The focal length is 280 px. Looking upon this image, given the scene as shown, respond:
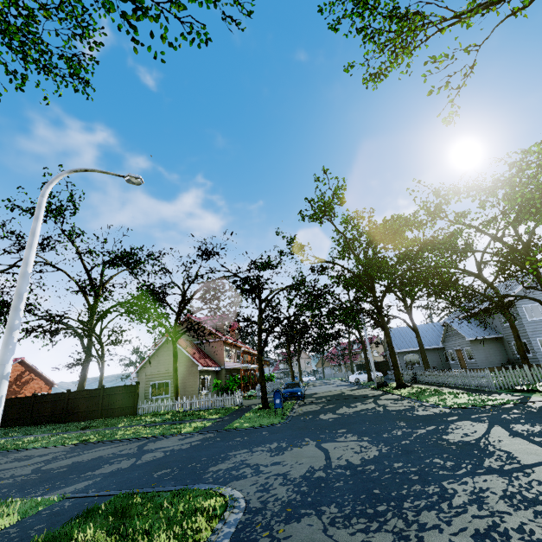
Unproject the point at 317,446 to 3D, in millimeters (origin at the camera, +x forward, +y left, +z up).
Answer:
(8070, -1362, -5136)

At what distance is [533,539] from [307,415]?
39.3 feet

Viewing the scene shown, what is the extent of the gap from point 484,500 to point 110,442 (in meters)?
14.5

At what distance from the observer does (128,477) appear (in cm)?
709

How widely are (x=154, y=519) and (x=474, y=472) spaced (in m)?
5.67

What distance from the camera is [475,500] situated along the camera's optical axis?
4.15 metres

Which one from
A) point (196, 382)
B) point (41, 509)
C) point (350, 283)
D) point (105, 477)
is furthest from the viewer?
point (350, 283)

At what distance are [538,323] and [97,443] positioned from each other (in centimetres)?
3468

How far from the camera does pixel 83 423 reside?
19849mm

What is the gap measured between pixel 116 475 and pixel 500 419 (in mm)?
11643

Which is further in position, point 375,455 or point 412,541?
point 375,455

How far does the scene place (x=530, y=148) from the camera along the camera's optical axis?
7.79 metres

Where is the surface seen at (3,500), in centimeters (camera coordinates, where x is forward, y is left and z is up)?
(650, 630, -540)

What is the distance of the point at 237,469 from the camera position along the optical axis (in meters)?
6.75

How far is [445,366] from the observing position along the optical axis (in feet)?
116

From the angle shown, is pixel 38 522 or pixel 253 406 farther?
pixel 253 406

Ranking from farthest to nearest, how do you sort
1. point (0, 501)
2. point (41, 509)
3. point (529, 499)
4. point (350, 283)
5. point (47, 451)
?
point (350, 283), point (47, 451), point (0, 501), point (41, 509), point (529, 499)

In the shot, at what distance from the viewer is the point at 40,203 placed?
7456 mm

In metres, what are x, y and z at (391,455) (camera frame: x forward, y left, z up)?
(6.54, -2.84, -4.39)

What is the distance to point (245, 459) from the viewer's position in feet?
24.8

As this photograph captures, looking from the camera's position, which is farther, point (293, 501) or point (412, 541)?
point (293, 501)

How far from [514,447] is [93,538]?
833 centimetres

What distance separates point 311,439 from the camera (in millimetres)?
8984
